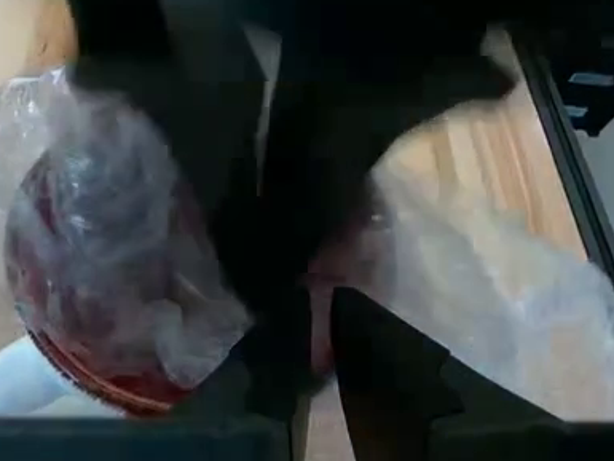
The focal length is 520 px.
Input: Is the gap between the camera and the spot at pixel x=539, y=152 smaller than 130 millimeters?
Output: no
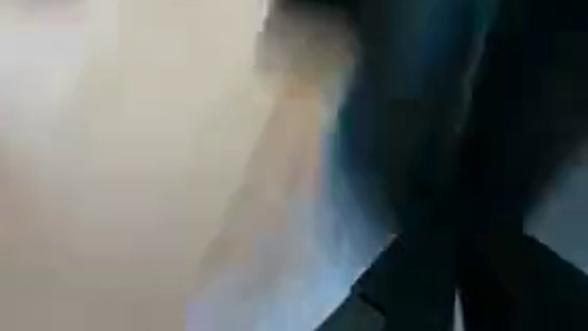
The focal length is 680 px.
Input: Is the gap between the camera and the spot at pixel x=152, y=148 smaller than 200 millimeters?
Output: no
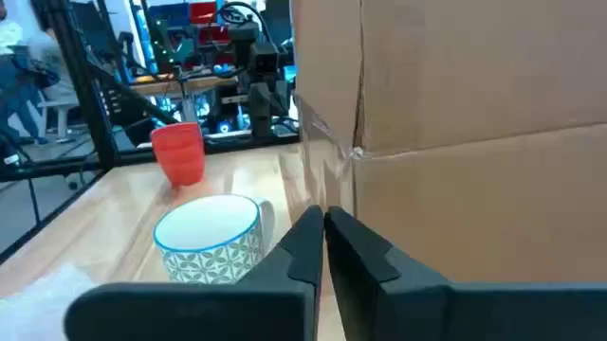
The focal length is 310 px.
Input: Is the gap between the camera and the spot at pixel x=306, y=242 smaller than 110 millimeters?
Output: yes
